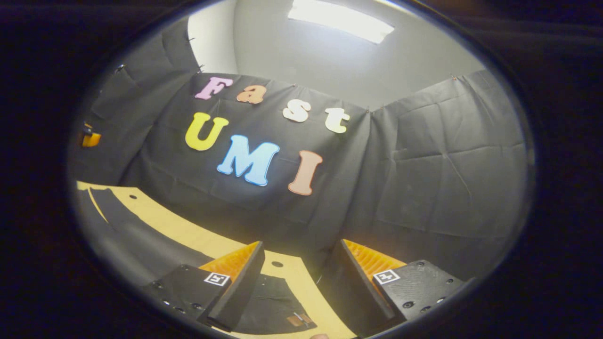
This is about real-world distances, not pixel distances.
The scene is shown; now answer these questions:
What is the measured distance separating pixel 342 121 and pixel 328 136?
261 millimetres

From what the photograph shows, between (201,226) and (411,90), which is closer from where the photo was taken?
(201,226)

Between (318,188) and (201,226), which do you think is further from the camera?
(318,188)

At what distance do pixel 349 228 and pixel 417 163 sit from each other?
0.63 meters

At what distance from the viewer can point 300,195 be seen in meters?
1.06

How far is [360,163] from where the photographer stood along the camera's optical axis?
117.6cm

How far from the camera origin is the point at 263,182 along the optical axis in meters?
0.97

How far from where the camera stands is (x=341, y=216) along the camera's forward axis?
1.03 metres

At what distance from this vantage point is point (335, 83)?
5.118 feet

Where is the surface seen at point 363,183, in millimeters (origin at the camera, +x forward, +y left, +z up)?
(1042, -453, -86)

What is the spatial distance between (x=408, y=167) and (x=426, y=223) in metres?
0.37

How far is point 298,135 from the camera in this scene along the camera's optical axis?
1121 mm

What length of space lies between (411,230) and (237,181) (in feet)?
3.31

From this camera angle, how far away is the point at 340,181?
43.84 inches

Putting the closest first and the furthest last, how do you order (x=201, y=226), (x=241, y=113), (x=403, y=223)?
(x=403, y=223)
(x=201, y=226)
(x=241, y=113)

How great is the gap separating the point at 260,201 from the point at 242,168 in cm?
27.0

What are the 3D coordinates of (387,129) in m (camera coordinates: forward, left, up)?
(1.032, -0.681, 0.396)

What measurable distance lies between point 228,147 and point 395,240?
1.16 metres

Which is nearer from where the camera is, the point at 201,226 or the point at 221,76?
the point at 201,226

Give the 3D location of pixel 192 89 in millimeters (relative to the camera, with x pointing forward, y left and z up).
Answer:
(940, 1034, 904)

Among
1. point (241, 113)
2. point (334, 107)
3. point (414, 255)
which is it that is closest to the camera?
point (414, 255)

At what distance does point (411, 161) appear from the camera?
2.187 ft

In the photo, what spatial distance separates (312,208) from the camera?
1.07 m
